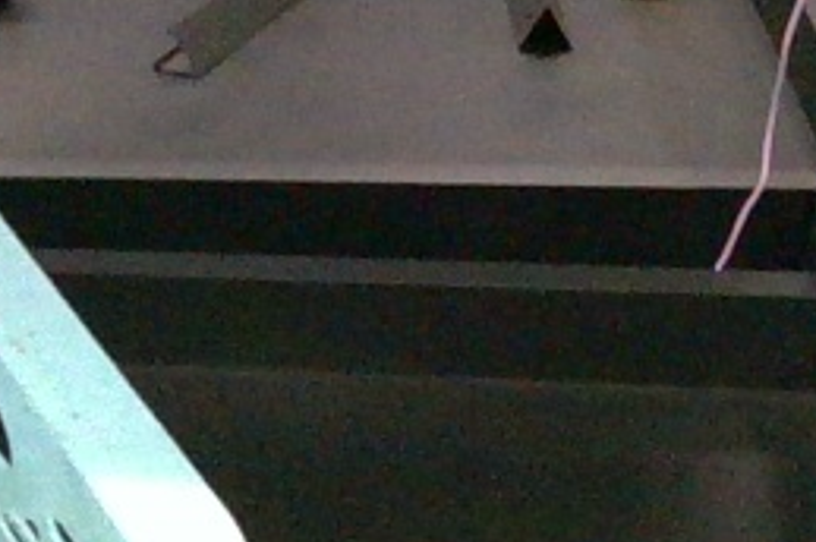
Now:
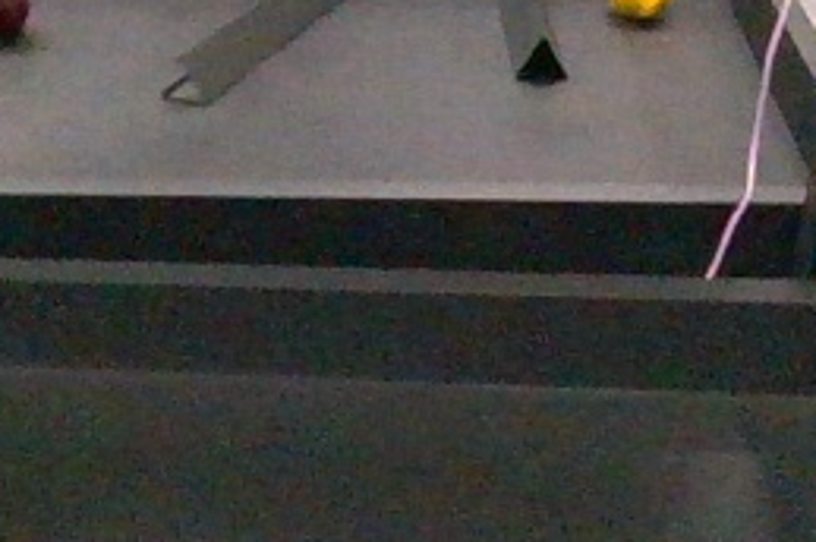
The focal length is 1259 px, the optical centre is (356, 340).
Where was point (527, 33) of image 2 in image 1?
[531, 1]
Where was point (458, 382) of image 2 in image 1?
[458, 377]
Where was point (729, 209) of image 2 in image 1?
[743, 195]
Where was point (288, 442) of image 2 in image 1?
[281, 441]
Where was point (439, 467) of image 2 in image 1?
[438, 469]
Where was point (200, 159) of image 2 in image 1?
[191, 135]
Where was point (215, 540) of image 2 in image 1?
out of view
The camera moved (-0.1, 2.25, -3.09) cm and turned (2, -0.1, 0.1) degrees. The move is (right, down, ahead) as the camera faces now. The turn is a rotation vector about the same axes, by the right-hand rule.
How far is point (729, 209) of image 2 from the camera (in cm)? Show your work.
Match in image 1: (743, 195)
Lens distortion: small
With the camera's turn undone = (743, 195) rotated by (-2, 0.1, -0.1) degrees = (744, 239)
Disparity in y = 239 − 209 = 30 px
Pixels from centre = 239 − 340 = -101 px
Depth = (focal length × move down − pixels from centre × move ahead) / disparity = (1259 × 2.25 − (-101) × (-3.09)) / 30 = (2832.75 − 312.09) / 30 = 2520.66 / 30 = 84.0 cm
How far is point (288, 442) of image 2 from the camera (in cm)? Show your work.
Match in image 1: (281, 441)
Lens distortion: small
With the camera's turn undone = (281, 441) rotated by (-2, 0.1, -0.1) degrees = (283, 485)
Disparity in y = 485 − 442 = 43 px
Pixels from centre = 485 − 340 = 145 px
Depth = (focal length × move down − pixels from centre × move ahead) / disparity = (1259 × 2.25 − 145 × (-3.09)) / 43 = (2832.75 − (-448.05)) / 43 = 3280.8 / 43 = 76.3 cm
